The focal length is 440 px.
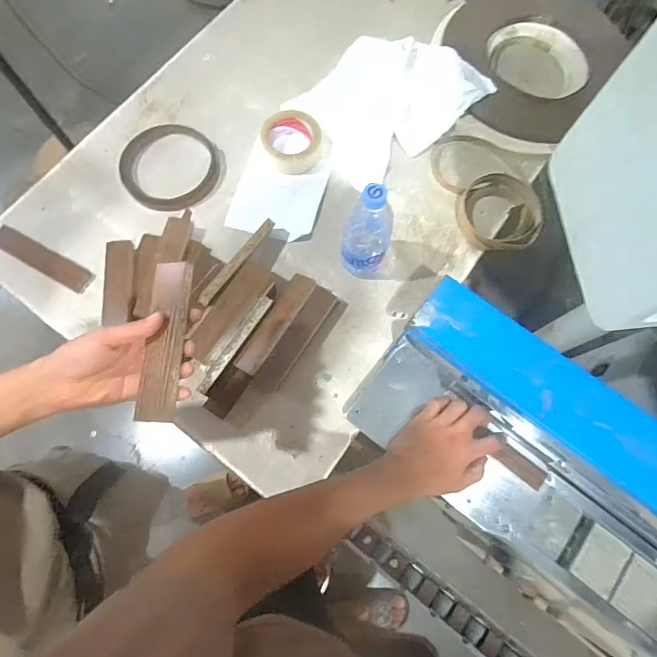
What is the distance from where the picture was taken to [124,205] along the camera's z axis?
757mm

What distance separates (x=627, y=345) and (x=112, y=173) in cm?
122.6

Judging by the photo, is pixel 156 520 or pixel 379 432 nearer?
pixel 379 432

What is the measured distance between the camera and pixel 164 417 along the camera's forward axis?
44.8 cm

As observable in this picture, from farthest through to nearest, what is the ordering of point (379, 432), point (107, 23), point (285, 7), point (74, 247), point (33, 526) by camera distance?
point (107, 23) → point (285, 7) → point (74, 247) → point (379, 432) → point (33, 526)

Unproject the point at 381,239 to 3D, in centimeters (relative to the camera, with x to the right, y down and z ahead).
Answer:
(7.8, -13.1, 64.2)

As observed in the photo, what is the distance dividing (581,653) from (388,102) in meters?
1.70

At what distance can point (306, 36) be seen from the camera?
0.85m

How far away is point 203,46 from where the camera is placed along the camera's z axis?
0.85 m

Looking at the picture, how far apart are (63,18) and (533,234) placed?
7.883ft

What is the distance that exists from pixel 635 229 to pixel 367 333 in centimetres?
40.1

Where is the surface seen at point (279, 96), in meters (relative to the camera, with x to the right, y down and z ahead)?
(-0.090, -0.426, 0.797)

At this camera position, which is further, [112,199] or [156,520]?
[156,520]

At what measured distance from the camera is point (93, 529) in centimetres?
56.1

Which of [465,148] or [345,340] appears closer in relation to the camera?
[345,340]

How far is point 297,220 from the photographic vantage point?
0.76m

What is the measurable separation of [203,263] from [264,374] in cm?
21.9

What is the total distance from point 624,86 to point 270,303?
1.588 ft

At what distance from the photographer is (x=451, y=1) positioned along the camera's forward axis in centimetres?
88.7

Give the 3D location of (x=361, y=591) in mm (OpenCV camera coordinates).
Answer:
(98, 791, 1310)

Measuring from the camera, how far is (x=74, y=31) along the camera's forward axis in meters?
1.98

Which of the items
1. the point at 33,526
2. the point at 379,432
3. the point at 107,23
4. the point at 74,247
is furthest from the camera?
the point at 107,23

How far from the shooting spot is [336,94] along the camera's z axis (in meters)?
0.81
